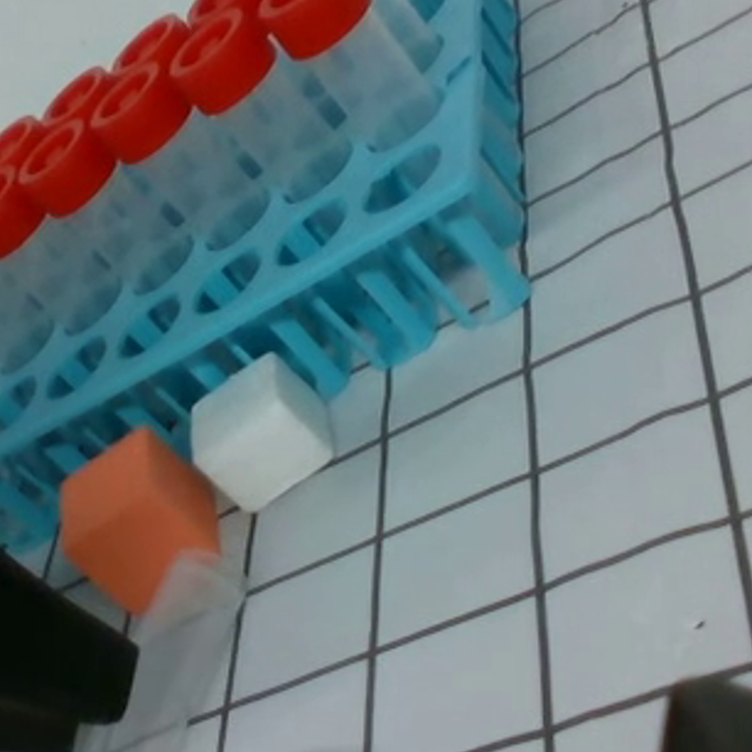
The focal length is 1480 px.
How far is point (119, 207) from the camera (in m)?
0.45
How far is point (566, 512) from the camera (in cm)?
35.1
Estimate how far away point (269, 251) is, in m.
0.43
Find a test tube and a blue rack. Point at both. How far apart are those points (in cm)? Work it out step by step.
Test tube: at (315, 11), depth ≈ 39.9 cm
Blue rack: at (350, 276), depth ≈ 41.7 cm
Gap across the image ≈ 7.1 cm
Depth gap = 41.7 - 39.9 = 1.8 cm
Distance = √(gap across the image² + depth gap²) = √(7.1² + 1.8²) = 7.3 cm
